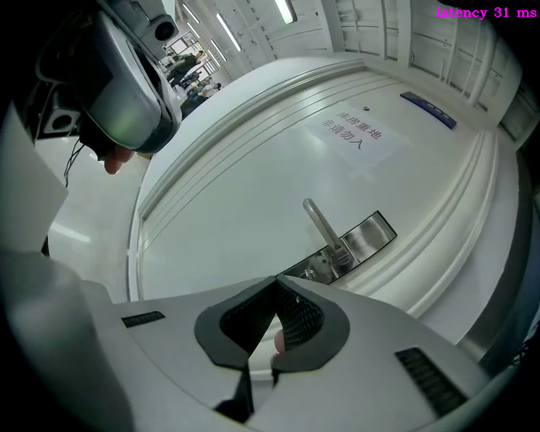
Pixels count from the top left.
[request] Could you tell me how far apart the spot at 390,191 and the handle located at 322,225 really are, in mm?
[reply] ~201 mm
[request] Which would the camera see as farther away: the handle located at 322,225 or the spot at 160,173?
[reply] The spot at 160,173
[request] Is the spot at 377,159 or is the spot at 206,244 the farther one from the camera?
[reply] The spot at 206,244
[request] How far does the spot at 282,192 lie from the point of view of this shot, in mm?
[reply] ~337 mm
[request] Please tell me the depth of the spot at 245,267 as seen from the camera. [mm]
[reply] ~299 mm
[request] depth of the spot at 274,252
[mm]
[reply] ~286 mm
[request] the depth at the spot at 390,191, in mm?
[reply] ~233 mm
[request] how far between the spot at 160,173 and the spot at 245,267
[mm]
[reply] ~892 mm
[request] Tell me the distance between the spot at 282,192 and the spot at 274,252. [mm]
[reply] ~157 mm
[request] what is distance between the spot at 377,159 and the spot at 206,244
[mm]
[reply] ~562 mm
